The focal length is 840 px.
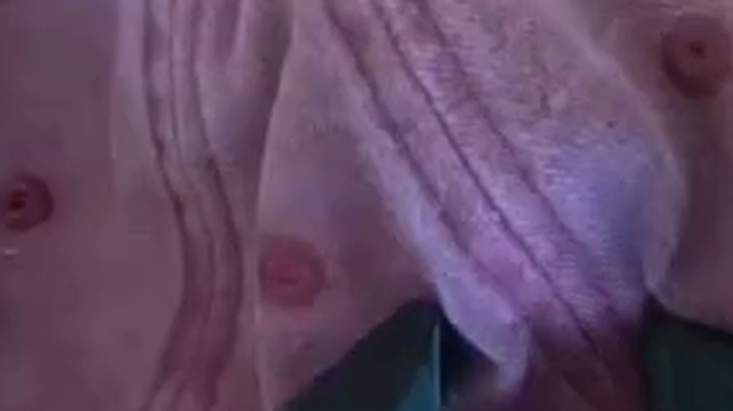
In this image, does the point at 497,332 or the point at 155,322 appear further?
the point at 155,322

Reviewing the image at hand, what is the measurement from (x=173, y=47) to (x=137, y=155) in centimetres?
1.6

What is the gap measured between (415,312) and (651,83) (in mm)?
40

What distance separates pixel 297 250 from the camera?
0.11 meters

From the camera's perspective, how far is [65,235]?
128mm

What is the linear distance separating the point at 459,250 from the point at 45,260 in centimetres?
6.4

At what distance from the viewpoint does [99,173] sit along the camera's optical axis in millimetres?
126

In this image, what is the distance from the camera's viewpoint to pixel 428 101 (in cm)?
10.2

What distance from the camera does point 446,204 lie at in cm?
10.2

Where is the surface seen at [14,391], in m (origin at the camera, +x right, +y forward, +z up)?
(-0.051, 0.129, -0.027)

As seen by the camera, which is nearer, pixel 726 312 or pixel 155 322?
pixel 726 312

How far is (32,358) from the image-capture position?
129 mm

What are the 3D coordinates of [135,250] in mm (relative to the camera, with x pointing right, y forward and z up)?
(-33, 125, -7)

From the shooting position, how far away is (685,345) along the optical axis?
9.2 centimetres

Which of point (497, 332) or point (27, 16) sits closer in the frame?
point (497, 332)

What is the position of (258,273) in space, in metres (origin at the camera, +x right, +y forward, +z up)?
(-0.014, 0.114, -0.009)

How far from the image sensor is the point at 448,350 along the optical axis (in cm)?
10.5

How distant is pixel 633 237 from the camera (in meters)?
0.10

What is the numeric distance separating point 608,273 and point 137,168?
68 millimetres

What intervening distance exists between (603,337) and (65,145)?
0.266 ft
